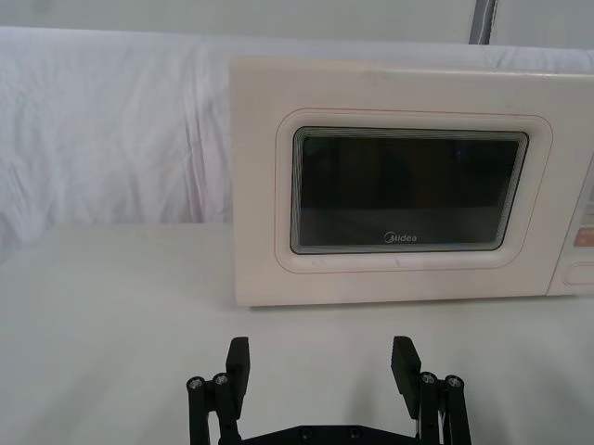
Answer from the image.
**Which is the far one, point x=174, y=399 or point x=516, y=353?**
point x=516, y=353

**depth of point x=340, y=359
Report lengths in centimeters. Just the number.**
34.2

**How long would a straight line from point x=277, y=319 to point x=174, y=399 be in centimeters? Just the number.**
13.0

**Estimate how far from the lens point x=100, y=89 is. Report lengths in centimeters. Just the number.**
60.4

